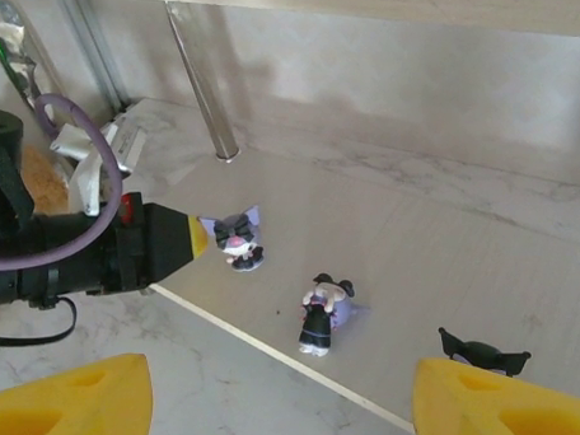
**How much distance separates the camera from the spot at pixel 308,59?
[A] 0.292 m
[B] 0.609 m**
B

**How much distance separates the camera from the spot at pixel 337,347?
[A] 0.202 m
[B] 0.377 m**
B

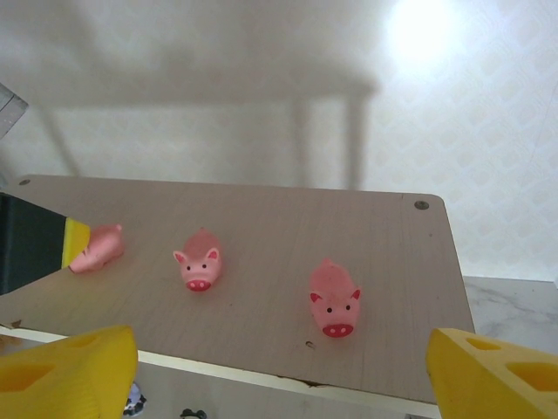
**How much distance separates the camera from the spot at pixel 439,179?
[A] 0.561 m
[B] 0.364 m**
A

**How much distance separates the camera from the spot at pixel 63,178?
[A] 0.421 m
[B] 0.776 m**
A

